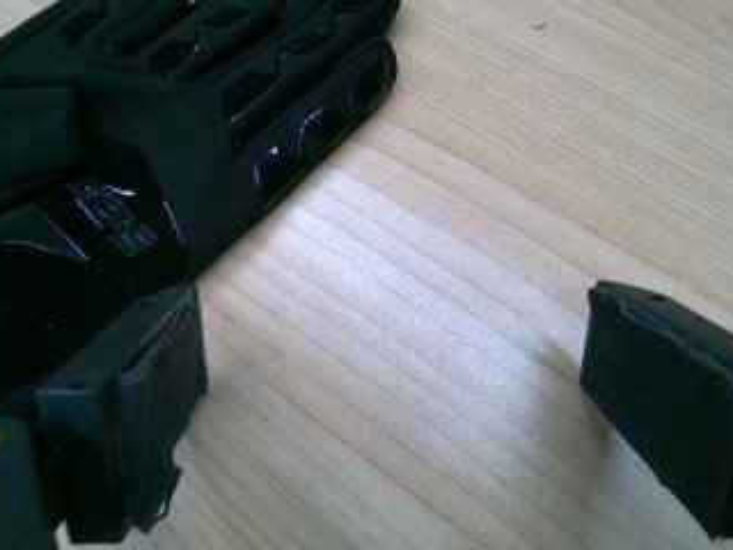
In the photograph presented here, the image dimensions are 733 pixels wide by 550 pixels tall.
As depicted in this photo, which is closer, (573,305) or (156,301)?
(156,301)

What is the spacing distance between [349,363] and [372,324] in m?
0.010

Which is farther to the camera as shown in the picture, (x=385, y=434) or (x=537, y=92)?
(x=537, y=92)

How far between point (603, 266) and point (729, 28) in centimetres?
10.9

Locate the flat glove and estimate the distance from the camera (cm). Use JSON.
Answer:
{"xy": [95, 173], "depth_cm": 11.3}

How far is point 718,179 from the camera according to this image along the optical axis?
13.4 centimetres

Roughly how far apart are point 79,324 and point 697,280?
133mm

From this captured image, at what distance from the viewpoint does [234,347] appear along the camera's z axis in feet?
0.350

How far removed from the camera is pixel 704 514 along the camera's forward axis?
0.064m

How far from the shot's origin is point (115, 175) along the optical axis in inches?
4.43

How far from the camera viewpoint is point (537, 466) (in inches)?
3.84

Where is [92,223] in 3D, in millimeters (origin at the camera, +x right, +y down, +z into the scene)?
(-60, -11, 106)

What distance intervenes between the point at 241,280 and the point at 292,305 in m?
0.014

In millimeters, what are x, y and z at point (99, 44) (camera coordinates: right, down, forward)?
(-73, -63, 133)

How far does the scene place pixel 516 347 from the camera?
10.9 cm

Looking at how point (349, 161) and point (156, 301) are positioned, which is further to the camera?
point (349, 161)

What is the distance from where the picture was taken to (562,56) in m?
0.157

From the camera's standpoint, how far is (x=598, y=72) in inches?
6.04
